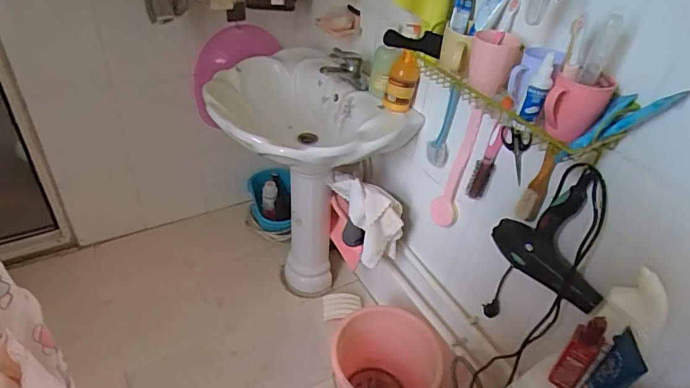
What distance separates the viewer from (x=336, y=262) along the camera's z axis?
1768mm

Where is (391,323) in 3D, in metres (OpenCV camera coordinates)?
(0.140, 0.389, 1.396)

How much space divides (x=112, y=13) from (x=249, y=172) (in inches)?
29.67

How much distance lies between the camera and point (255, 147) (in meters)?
1.06

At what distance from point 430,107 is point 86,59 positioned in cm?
102.7

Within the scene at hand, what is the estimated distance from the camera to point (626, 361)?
0.70m

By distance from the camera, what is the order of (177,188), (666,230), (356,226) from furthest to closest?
(177,188), (356,226), (666,230)

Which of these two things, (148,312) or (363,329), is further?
(148,312)

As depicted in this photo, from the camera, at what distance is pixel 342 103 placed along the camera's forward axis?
1279 millimetres

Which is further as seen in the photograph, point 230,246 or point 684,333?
point 230,246

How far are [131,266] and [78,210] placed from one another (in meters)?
0.28

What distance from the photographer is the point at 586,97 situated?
0.74 metres

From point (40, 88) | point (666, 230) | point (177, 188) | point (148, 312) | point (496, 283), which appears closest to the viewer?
point (666, 230)

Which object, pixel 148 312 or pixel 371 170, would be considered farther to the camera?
pixel 148 312

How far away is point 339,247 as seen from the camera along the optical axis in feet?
5.55

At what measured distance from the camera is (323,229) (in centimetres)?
154.3

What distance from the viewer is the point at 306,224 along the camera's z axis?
1494mm

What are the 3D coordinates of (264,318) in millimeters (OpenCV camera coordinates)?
(-286, 446, 1664)

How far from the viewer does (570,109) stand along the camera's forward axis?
0.76 m

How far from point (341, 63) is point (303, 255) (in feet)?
2.19

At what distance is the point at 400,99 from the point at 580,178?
471 mm

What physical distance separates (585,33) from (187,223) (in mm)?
1608

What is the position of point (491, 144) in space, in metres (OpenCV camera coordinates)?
(0.321, -0.109, 1.017)
